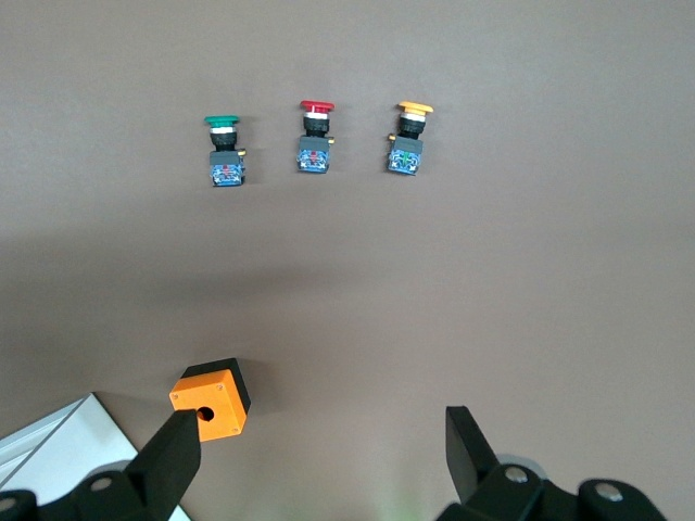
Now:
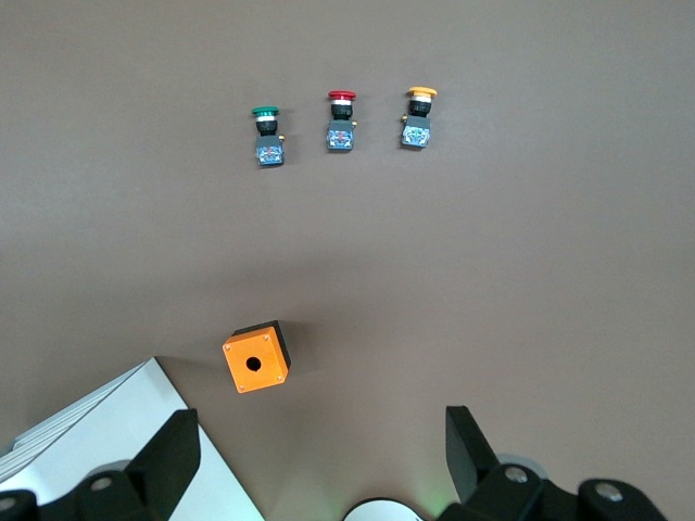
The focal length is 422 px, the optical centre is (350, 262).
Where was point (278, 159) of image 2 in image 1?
[237, 179]
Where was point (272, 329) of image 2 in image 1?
[227, 373]
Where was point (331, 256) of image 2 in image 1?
[299, 291]
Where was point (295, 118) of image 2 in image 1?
[260, 128]
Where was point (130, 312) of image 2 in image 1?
[63, 343]
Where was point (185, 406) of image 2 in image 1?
[131, 446]
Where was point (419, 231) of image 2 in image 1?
[402, 267]
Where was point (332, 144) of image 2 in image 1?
[303, 166]
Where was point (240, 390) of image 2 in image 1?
hidden
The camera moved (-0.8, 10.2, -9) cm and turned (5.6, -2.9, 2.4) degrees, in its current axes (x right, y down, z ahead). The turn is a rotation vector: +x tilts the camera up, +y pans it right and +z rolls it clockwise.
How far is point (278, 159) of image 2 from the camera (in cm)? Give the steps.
In image 1: (237, 179)
Lens distortion: small
With the camera's turn undone = (237, 179) rotated by (-5.6, 2.9, -2.4) degrees = (259, 226)
Shift in y = 226 − 159 = 67 px
Pixels from centre = 226 − 262 = -36 px
Depth = (focal length × move down − pixels from centre × move ahead) / shift = (422 × 10.2 − (-36) × (-9)) / 67 = (4304.4 − 324) / 67 = 3980.4 / 67 = 59.4 cm
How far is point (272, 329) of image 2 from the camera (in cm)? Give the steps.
In image 1: (227, 373)
Lens distortion: small
With the camera's turn undone = (227, 373) rotated by (-5.6, 2.9, -2.4) degrees = (252, 421)
Shift in y = 421 − 329 = 92 px
Pixels from centre = 421 − 262 = 159 px
Depth = (focal length × move down − pixels from centre × move ahead) / shift = (422 × 10.2 − 159 × (-9)) / 92 = (4304.4 − (-1431)) / 92 = 5735.4 / 92 = 62.3 cm
